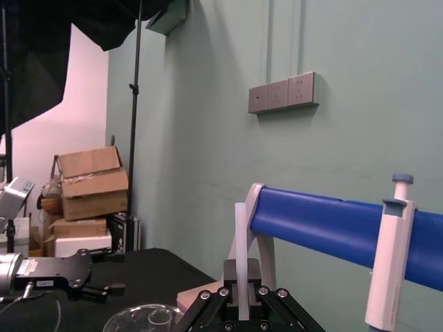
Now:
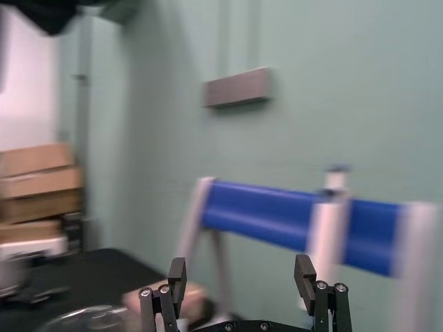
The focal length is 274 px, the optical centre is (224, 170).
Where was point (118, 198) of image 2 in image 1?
[162, 201]
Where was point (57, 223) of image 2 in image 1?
[104, 222]
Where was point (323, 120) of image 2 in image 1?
[376, 126]
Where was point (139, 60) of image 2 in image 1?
[184, 68]
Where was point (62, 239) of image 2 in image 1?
[110, 237]
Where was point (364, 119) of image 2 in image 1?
[423, 124]
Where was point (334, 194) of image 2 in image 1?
[401, 206]
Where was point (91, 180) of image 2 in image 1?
[137, 182]
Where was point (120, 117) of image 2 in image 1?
[165, 123]
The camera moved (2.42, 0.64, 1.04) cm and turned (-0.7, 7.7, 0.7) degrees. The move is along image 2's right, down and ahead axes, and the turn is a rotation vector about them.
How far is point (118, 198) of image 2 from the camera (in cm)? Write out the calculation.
Same point in image 1: (162, 201)
Lens distortion: small
With the camera's turn undone = (162, 201) rotated by (0.7, -7.7, -0.7) degrees = (122, 200)
Shift in x = 122 - 118 = 4 px, too small to triangulate
Estimated depth ~ 149.9 cm
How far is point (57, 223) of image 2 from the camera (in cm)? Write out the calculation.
Same point in image 1: (104, 222)
Lens distortion: small
With the camera's turn undone = (104, 222) rotated by (0.7, -7.7, -0.7) degrees = (58, 224)
Shift in x = 58 - 57 = 1 px, too small to triangulate
Estimated depth ~ 167.4 cm
